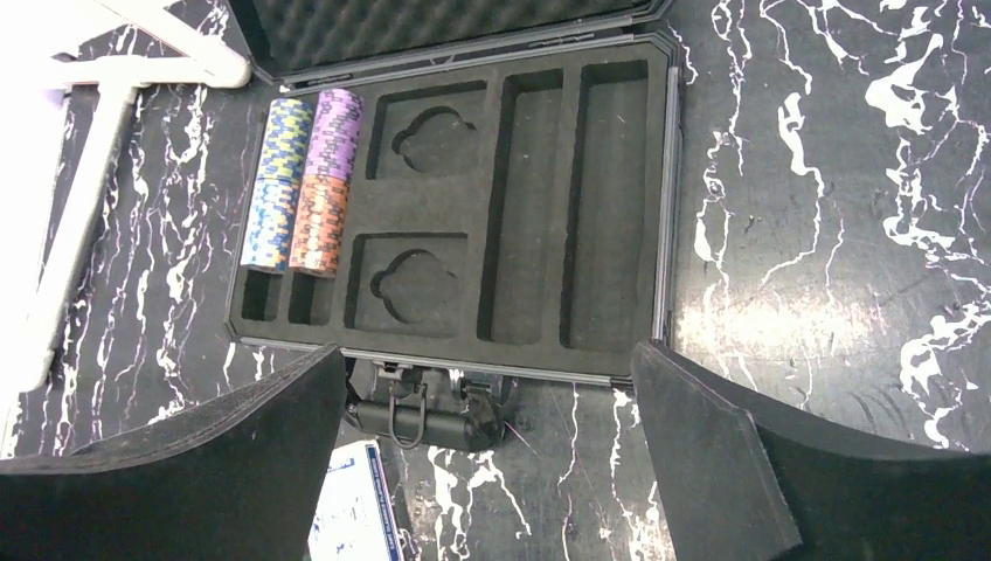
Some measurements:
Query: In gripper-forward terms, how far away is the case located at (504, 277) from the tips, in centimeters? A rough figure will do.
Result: Approx. 13 centimetres
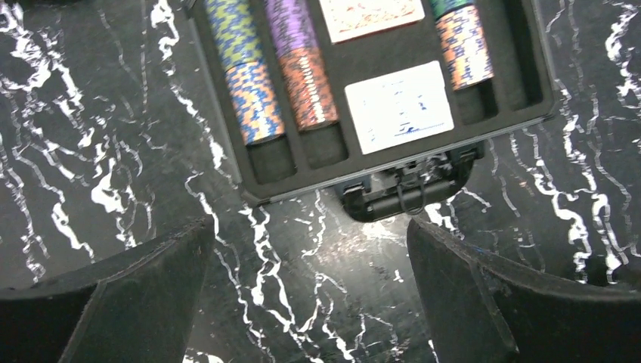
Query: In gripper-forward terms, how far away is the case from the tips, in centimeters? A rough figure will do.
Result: Approx. 15 centimetres
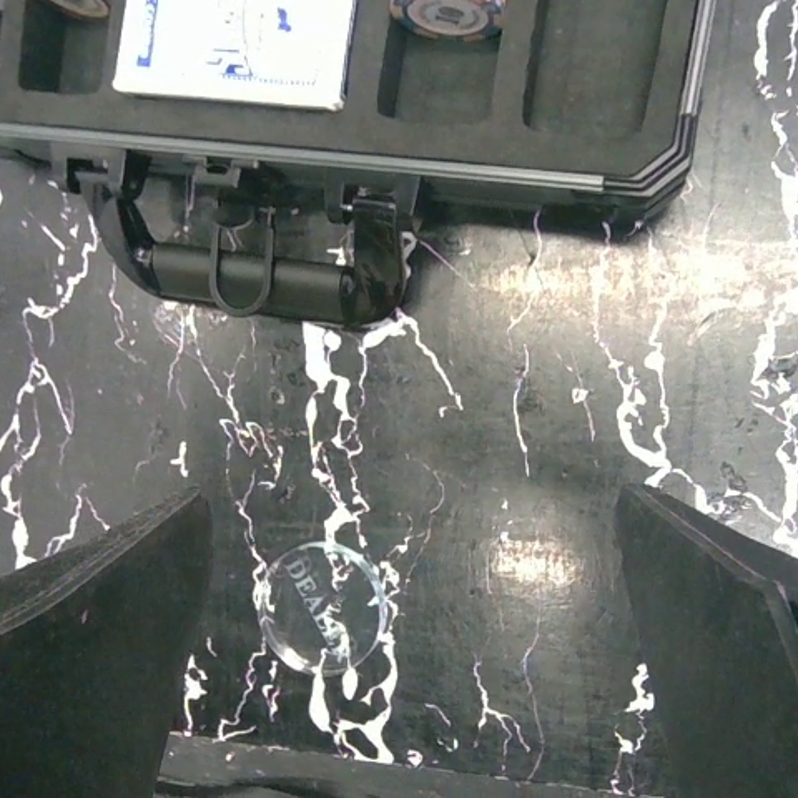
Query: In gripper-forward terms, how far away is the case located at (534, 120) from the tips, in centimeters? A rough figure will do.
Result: Approx. 16 centimetres
